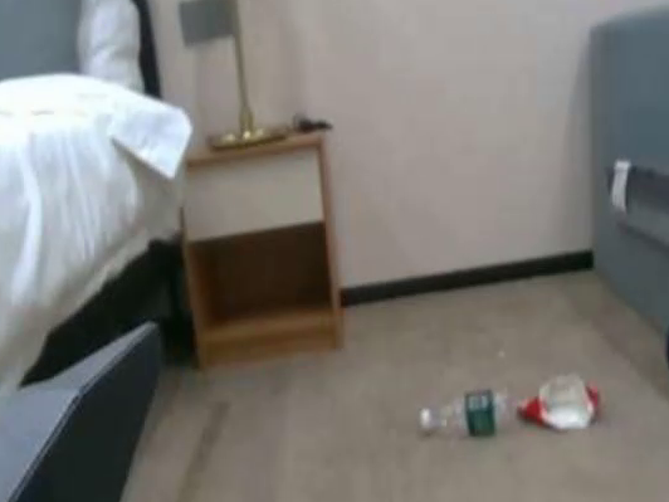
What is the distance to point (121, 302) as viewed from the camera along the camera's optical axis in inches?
60.23

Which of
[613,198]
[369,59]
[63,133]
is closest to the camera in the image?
[63,133]

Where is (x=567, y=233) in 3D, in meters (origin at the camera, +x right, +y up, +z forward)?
(0.761, 0.042, 1.994)

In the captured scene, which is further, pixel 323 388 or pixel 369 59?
pixel 369 59

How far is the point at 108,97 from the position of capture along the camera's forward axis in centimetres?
139.6

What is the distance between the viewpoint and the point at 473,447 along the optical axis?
3.819 ft

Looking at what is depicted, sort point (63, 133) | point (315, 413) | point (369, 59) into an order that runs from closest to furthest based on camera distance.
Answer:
point (63, 133)
point (315, 413)
point (369, 59)

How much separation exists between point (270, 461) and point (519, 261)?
110.8 cm

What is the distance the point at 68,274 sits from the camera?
0.994 metres

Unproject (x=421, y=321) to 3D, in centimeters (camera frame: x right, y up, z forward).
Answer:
(25.8, -15.7, 180.8)

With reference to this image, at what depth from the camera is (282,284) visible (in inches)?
77.88

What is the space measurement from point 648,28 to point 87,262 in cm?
154.1

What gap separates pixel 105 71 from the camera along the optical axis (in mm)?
1716

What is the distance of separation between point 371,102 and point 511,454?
3.469ft

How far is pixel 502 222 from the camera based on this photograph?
6.545 feet

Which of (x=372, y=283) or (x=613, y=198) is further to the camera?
(x=372, y=283)

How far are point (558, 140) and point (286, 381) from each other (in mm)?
1046

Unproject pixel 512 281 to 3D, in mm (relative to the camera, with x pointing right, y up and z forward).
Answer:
(587, -76, 2015)

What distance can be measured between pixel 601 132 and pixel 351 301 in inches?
33.73

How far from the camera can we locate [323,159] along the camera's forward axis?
163.9 centimetres

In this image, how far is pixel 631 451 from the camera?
1.073 metres

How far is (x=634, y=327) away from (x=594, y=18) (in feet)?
2.485
